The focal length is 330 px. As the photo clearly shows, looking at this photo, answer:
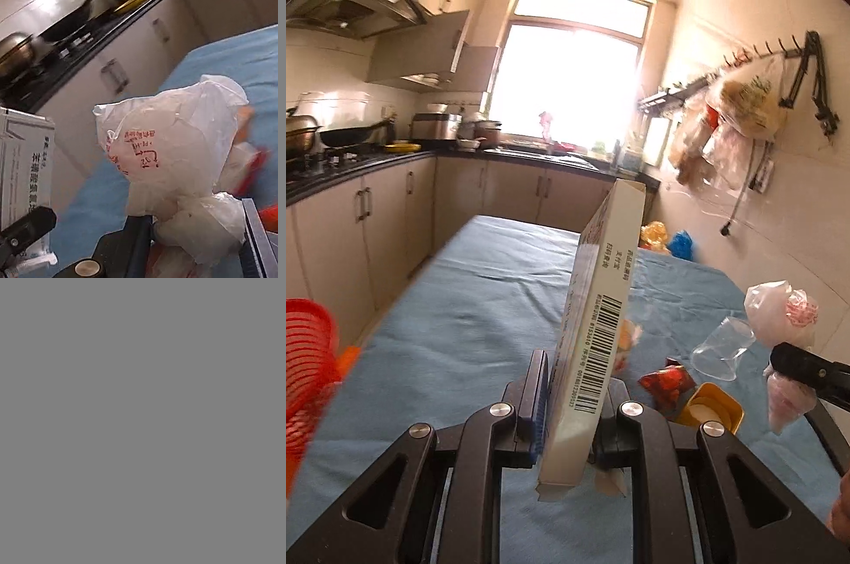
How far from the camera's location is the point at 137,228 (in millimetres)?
99

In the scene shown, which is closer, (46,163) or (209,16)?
(46,163)

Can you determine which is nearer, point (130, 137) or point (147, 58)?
point (130, 137)

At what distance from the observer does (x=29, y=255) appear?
215 mm

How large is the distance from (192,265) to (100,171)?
39.3cm

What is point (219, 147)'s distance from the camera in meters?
0.104

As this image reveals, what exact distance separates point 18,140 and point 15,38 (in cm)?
118.6

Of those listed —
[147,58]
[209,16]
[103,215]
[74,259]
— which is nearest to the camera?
[74,259]

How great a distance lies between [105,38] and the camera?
4.331ft

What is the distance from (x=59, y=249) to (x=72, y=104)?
0.859m

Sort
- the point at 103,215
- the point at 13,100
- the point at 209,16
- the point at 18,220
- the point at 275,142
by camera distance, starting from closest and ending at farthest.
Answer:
the point at 18,220 < the point at 275,142 < the point at 103,215 < the point at 13,100 < the point at 209,16

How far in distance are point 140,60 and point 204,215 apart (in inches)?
55.67

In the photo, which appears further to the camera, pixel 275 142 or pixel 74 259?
pixel 74 259

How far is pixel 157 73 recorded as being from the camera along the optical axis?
5.021 feet

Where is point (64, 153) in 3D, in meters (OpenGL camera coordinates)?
(-0.272, -0.053, -1.150)

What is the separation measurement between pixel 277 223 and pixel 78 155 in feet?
3.395

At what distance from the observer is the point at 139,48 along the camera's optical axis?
4.786ft

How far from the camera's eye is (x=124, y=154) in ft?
0.348

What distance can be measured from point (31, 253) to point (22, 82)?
125.5 cm

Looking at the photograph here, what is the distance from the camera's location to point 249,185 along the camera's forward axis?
0.295 metres

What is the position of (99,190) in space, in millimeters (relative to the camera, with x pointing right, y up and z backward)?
(-57, -72, -448)

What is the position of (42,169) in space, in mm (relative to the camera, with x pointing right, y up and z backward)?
(-73, -23, -236)

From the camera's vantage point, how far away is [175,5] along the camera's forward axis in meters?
1.674
